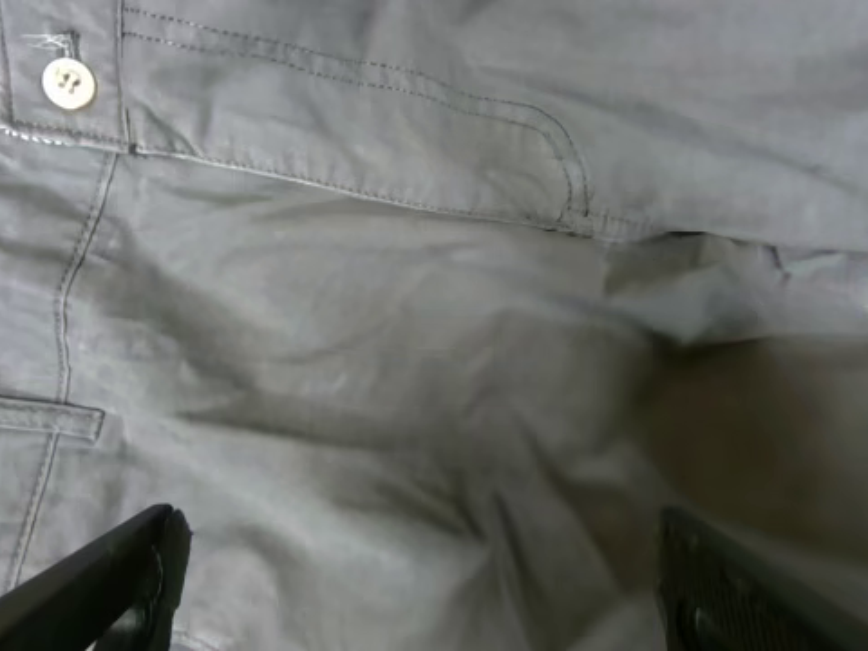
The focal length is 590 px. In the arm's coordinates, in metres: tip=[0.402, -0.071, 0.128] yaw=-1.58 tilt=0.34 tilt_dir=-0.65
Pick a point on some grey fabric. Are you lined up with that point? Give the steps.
Grey fabric: pixel (283, 340)
Where the gripper would land: (347, 349)
Error right in the picture ≈ -0.024 m
Error up in the picture ≈ 0.005 m
Picture right, in the arm's axes = (cos(yaw), sin(yaw)) = (cos(-1.58), sin(-1.58)) = (-0.009, -1.000)
Picture up, in the arm's axes = (-sin(yaw), cos(yaw)) = (1.000, -0.009)
Move = error right * picture right + error up * picture up = -0.024 * (-0.009, -1.000) + 0.005 * (1.000, -0.009) = (0.005, 0.024) m
Target = tip + move = (0.402, -0.071) + (0.005, 0.024) = (0.407, -0.047) m
Length of the move = sqrt(0.005^2 + 0.024^2) = 0.025 m
Lined up (within 0.02 m)? 0.025 >= 0.02, so no
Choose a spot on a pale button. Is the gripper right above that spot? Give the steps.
Pale button: pixel (69, 82)
Where the gripper would land: (347, 349)
Error right in the picture ≈ -0.087 m
Error up in the picture ≈ 0.092 m
Picture right, in the arm's axes = (cos(yaw), sin(yaw)) = (cos(-1.58), sin(-1.58)) = (-0.009, -1.000)
Picture up, in the arm's axes = (-sin(yaw), cos(yaw)) = (1.000, -0.009)
Move = error right * picture right + error up * picture up = -0.087 * (-0.009, -1.000) + 0.092 * (1.000, -0.009) = (0.093, 0.086) m
Target = tip + move = (0.402, -0.071) + (0.093, 0.086) = (0.495, 0.015) m
Length of the move = sqrt(0.093^2 + 0.086^2) = 0.127 m
Lined up (within 0.02 m)? 0.127 >= 0.02, so no
